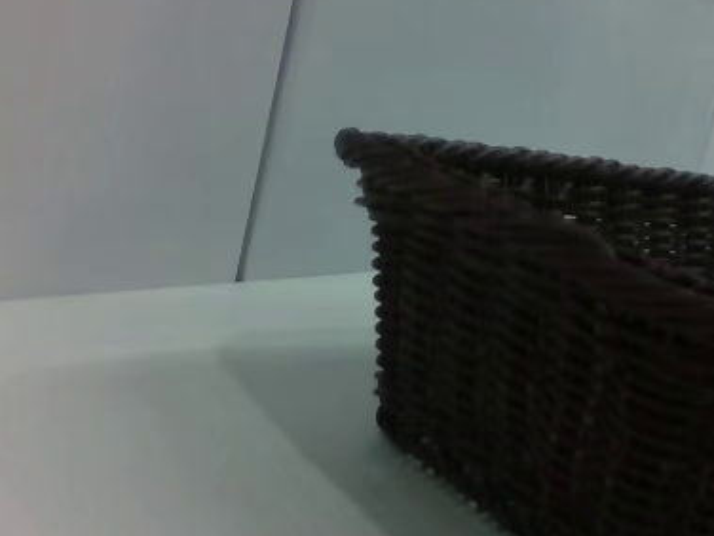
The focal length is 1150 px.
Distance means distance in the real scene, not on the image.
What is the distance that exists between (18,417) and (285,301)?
0.733ft

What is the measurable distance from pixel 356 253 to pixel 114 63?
8.36 inches

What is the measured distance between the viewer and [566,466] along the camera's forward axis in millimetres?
440

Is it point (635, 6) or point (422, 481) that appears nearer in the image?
point (422, 481)

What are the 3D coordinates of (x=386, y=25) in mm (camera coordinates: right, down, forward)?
(17, -137, 654)

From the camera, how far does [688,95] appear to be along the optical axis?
0.840 meters

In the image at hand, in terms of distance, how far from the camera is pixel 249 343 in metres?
0.615

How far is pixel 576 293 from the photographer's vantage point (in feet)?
1.336

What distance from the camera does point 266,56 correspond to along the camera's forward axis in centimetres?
62.2

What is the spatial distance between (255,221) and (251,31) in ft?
0.374

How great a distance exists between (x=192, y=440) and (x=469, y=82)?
315 millimetres

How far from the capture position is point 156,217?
2.063 ft

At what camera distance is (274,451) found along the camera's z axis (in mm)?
507

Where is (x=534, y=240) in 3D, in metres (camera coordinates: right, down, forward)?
(0.063, -0.010, 0.410)

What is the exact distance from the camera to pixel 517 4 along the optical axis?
0.703m

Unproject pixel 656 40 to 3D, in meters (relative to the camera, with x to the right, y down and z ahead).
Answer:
(0.204, -0.155, 0.791)

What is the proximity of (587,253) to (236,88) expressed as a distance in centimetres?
28.4

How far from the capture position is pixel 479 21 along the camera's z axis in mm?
693

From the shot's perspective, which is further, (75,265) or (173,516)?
(75,265)

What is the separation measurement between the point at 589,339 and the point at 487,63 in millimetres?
338

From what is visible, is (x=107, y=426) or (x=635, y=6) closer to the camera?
(x=107, y=426)
